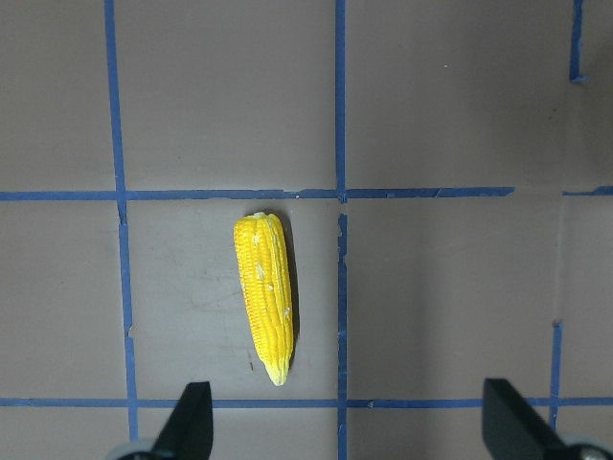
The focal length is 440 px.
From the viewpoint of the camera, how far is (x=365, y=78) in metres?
0.466

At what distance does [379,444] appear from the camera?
51.5 cm

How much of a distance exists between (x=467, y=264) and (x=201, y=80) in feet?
1.141

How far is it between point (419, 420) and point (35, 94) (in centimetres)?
55.5

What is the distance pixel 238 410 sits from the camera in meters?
0.513

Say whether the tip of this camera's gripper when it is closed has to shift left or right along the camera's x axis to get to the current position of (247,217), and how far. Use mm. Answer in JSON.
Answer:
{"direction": "left", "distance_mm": 76}

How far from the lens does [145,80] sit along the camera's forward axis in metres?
0.469

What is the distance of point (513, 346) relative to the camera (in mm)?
499

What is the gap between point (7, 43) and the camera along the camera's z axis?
466mm

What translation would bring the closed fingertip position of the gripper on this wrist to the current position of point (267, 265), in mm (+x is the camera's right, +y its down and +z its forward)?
(-54, -23, 285)

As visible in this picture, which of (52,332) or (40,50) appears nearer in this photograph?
(40,50)

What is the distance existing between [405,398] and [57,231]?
0.432 m

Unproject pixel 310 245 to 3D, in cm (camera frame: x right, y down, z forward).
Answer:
(0.2, 1.6, 48.9)

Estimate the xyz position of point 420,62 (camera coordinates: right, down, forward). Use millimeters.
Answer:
(117, -176, 463)

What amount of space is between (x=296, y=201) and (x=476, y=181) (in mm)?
195

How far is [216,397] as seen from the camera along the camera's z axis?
0.512 metres

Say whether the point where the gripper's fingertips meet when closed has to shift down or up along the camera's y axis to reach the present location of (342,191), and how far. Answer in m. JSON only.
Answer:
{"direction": "up", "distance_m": 0.101}

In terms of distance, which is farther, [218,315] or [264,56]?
[218,315]

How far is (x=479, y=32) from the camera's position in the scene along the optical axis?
0.459 meters

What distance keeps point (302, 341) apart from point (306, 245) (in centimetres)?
11.0

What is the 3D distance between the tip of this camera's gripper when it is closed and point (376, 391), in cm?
37.5

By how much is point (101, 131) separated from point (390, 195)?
0.318 meters

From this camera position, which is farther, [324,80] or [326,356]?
[326,356]

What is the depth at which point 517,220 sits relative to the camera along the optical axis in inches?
18.97

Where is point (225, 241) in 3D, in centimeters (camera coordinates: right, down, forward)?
(-9.2, 1.1, 48.9)
